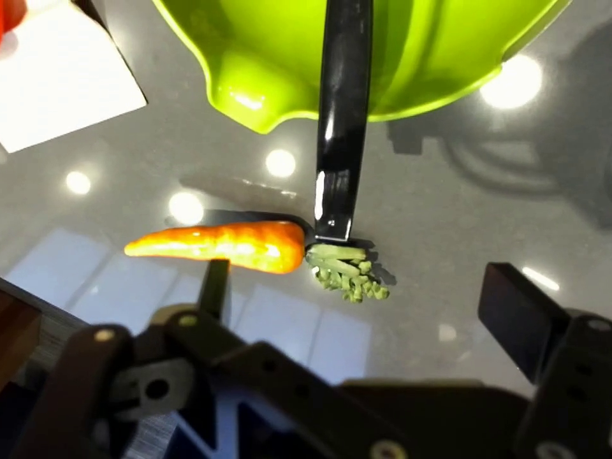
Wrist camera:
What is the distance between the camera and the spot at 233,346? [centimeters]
approximately 10.1 centimeters
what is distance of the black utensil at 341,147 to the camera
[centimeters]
approximately 20.1 centimeters
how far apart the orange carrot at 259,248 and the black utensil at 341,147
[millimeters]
approximately 161 millimeters
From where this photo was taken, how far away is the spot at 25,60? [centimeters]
approximately 33.4 centimeters
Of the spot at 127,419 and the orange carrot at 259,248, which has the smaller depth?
the spot at 127,419
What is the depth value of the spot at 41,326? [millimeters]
approximately 2415 millimeters
